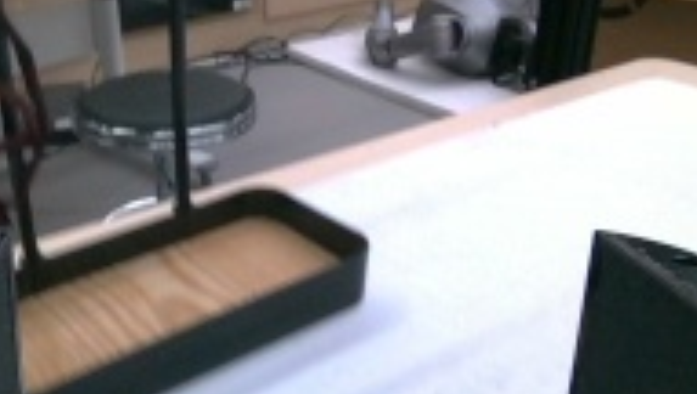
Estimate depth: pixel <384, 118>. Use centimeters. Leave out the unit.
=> 248.2
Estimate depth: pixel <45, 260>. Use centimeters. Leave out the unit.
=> 39.0
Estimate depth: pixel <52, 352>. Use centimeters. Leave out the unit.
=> 35.1
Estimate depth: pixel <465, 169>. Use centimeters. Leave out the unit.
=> 55.6
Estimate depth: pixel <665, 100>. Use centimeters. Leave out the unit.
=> 68.8
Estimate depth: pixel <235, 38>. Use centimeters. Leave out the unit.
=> 305.7
